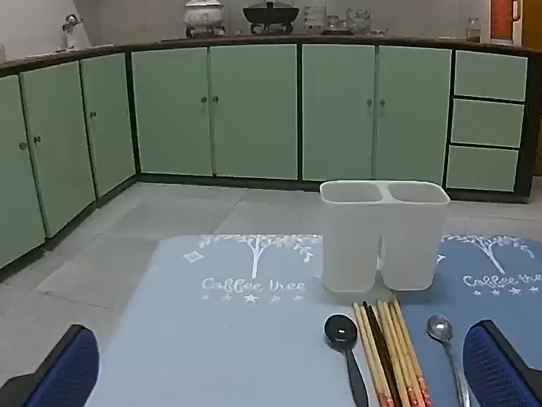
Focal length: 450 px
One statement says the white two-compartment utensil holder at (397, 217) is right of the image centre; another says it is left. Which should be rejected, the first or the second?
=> the second
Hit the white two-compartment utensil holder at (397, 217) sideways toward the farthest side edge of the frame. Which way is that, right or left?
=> left
